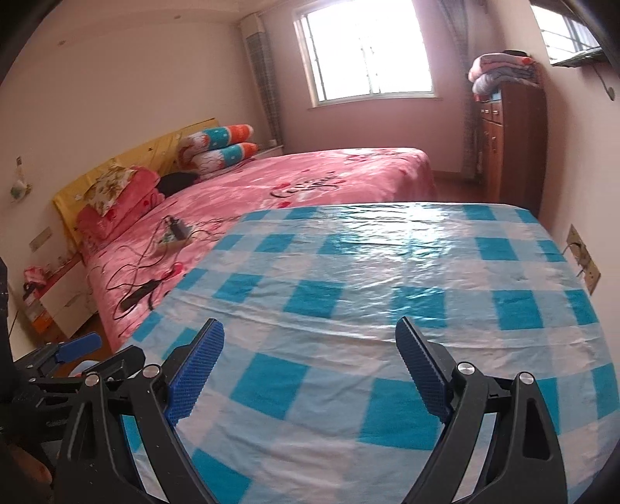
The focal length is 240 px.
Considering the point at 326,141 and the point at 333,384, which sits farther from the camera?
the point at 326,141

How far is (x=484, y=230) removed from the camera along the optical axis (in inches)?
11.56

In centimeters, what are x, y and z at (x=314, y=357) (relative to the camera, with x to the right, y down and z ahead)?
(0.2, 8.9, 19.8)

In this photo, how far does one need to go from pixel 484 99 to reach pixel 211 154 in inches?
88.17

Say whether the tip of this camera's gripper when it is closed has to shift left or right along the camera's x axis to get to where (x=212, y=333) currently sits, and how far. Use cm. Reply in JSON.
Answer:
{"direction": "left", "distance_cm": 4.8}

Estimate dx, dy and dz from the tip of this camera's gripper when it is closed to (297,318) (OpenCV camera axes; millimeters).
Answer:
(-17, 27, 114)

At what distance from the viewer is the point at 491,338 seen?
161 mm

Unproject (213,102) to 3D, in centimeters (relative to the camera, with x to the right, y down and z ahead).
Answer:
(-113.5, -176.4, 216.2)

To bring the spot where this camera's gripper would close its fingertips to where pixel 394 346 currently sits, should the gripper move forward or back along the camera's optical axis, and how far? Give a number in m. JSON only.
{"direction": "forward", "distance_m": 0.059}

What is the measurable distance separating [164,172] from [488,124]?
107.79 inches

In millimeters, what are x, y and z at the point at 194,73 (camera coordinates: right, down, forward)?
(-1317, -2049, 1848)

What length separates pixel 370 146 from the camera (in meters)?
2.35

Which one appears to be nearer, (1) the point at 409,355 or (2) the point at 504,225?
(1) the point at 409,355

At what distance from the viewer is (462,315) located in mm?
192

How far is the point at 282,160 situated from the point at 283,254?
1.55 meters

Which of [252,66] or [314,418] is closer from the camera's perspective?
[314,418]

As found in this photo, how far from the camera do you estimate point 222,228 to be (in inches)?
30.78

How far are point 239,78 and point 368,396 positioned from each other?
336.4 cm

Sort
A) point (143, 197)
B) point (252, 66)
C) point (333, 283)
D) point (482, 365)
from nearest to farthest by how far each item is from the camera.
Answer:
point (482, 365) → point (333, 283) → point (143, 197) → point (252, 66)

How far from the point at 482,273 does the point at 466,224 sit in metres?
0.12

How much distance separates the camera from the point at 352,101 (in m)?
2.16

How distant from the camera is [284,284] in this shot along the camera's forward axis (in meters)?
0.29

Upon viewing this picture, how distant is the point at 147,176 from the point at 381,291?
5.877 ft

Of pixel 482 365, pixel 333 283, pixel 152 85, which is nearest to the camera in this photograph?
pixel 482 365

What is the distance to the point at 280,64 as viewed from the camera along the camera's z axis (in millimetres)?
2234

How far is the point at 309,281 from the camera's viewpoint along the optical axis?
290 mm

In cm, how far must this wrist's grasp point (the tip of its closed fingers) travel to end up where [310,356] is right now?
8.7
